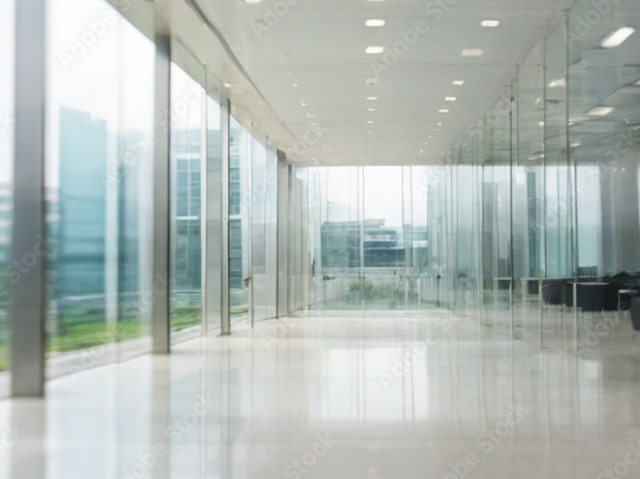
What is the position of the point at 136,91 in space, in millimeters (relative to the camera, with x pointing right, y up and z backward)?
(-2524, 2045, -11851)

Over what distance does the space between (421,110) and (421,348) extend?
5.64 m

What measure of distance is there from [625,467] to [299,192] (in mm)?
20568

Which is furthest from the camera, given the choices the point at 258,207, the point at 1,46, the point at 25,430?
the point at 258,207

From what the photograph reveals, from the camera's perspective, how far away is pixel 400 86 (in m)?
14.5

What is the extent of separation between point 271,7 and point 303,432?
583cm

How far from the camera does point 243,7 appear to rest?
1040cm

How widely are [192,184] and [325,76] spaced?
2.94 meters

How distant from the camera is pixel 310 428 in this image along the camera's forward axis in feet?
21.3

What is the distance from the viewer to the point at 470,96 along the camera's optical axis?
15437 millimetres

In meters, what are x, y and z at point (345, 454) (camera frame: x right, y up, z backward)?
(0.17, -1.39, -5.60)

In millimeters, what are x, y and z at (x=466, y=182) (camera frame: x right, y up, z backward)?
(3529, 1375, -20372)

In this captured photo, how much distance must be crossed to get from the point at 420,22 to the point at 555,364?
4.68m

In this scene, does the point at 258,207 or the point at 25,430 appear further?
the point at 258,207

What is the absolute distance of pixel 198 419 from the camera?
6954mm

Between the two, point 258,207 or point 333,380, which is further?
point 258,207

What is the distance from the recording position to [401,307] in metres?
23.9

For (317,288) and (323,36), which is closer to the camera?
(323,36)

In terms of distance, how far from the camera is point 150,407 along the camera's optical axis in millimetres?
7672

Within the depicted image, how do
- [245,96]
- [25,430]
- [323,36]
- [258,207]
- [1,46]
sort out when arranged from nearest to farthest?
[25,430] → [1,46] → [323,36] → [245,96] → [258,207]

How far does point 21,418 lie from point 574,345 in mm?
7634

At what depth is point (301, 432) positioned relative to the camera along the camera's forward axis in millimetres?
6347

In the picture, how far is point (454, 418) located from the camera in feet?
22.5
